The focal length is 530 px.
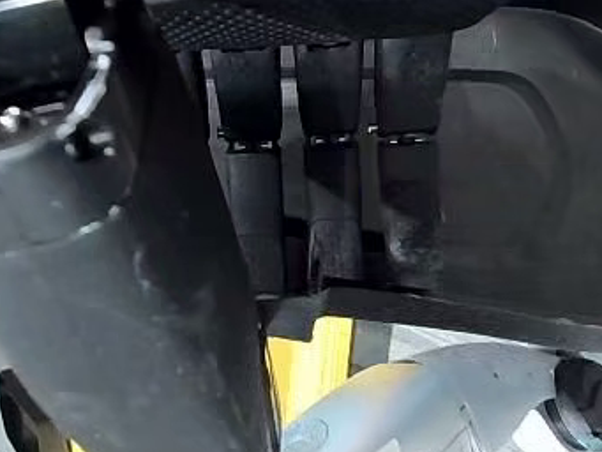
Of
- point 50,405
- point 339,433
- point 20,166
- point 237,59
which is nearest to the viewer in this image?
point 20,166

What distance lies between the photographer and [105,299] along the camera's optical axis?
0.060 metres

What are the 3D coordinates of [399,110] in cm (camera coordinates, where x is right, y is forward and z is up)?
(2.1, 11.5, 2.5)

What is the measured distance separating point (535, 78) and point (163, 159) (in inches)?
6.32

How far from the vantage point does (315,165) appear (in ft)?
0.405

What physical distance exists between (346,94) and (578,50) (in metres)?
0.119

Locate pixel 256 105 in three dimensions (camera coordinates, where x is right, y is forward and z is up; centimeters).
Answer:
(-1.0, 11.9, 2.7)

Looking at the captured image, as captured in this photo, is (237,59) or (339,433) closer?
(237,59)

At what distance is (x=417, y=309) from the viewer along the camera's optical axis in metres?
0.119

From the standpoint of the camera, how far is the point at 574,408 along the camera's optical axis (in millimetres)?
463

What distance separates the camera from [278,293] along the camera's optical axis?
108 millimetres

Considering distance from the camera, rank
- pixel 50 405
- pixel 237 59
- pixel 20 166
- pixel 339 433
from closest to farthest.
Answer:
pixel 20 166, pixel 50 405, pixel 237 59, pixel 339 433

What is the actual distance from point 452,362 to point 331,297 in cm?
32.4

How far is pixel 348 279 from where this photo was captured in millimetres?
116

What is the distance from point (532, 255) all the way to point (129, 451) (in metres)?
0.106

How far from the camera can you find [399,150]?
0.393 ft

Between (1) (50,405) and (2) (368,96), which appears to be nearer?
(1) (50,405)

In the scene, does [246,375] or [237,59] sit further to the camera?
[237,59]

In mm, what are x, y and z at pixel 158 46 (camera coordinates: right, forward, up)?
(-16, 61, 21)

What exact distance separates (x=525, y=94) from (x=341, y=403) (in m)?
0.235

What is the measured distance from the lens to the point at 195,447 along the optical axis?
0.080m

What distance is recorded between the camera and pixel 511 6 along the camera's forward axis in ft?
0.657

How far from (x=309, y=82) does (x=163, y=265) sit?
68mm
